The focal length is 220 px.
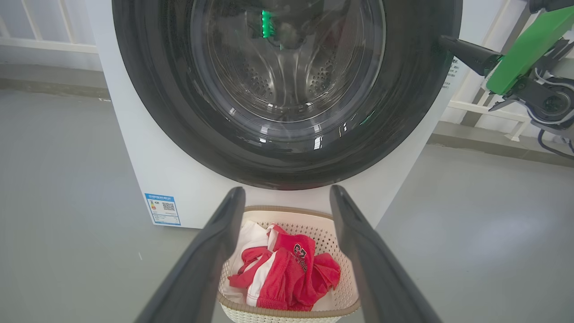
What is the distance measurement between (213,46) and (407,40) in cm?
27.8

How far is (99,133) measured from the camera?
0.84m

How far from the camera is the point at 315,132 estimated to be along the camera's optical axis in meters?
0.41

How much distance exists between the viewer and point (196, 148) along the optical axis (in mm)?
371

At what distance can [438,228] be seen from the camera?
0.68m

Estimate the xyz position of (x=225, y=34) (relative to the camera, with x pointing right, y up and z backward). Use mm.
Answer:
(-94, 187, -331)

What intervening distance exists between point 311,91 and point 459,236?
2.199ft

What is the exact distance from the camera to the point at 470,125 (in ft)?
4.47

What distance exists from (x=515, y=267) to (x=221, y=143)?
2.824 ft

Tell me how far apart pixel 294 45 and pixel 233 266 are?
41.4cm

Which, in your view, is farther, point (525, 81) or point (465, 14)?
point (465, 14)

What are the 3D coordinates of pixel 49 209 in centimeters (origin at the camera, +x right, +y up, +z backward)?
(-62.6, -13.7, -54.6)

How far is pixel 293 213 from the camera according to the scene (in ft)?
1.63

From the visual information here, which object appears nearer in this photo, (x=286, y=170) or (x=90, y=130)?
(x=286, y=170)

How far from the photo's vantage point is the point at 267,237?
0.47 meters

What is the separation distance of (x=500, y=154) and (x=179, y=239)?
1.65 m

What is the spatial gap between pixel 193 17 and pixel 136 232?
0.51 m

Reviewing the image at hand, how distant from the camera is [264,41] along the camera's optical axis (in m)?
0.34

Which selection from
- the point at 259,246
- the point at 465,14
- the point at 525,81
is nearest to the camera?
the point at 525,81

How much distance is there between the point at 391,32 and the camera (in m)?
0.29

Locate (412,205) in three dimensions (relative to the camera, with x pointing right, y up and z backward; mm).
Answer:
(436, -167, -760)

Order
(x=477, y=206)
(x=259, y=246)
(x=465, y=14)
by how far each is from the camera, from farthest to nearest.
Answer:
(x=477, y=206), (x=259, y=246), (x=465, y=14)
